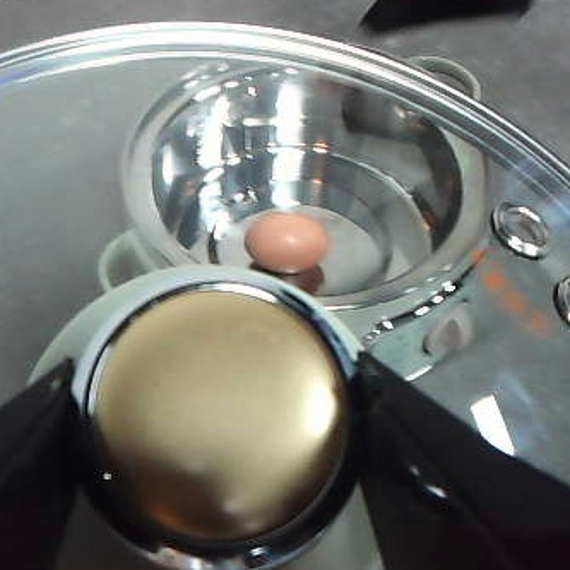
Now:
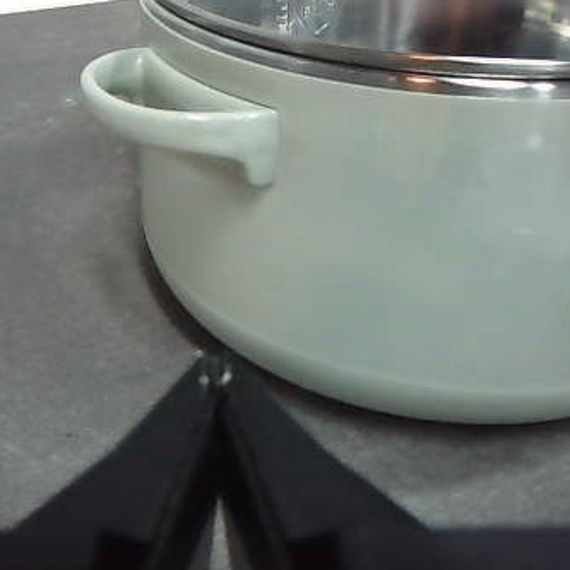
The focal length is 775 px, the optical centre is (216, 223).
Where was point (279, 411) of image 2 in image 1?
on the gripper
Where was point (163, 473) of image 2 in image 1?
on the gripper
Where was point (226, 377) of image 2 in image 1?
on the gripper
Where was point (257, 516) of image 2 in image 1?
on the gripper
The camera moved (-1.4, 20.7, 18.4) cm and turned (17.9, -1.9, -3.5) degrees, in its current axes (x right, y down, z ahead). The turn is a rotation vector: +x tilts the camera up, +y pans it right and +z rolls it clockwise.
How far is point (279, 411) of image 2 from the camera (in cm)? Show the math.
Same point in image 1: it moves with the camera, so can't triangulate
Depth ≈ 10.8 cm
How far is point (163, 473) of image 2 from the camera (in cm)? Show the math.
Same point in image 1: it moves with the camera, so can't triangulate
Depth ≈ 9.0 cm
